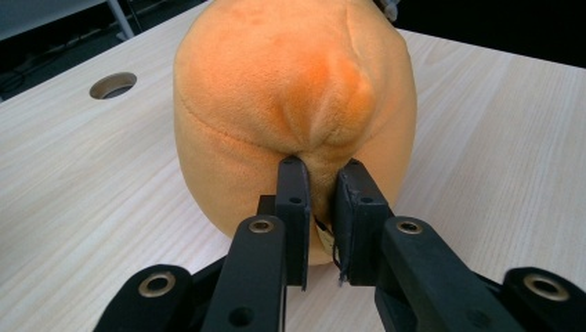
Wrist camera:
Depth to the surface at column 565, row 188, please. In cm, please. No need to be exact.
19 cm

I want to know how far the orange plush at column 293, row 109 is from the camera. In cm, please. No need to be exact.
8 cm

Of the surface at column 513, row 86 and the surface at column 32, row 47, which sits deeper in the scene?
The surface at column 32, row 47

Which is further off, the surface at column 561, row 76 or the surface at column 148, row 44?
The surface at column 148, row 44

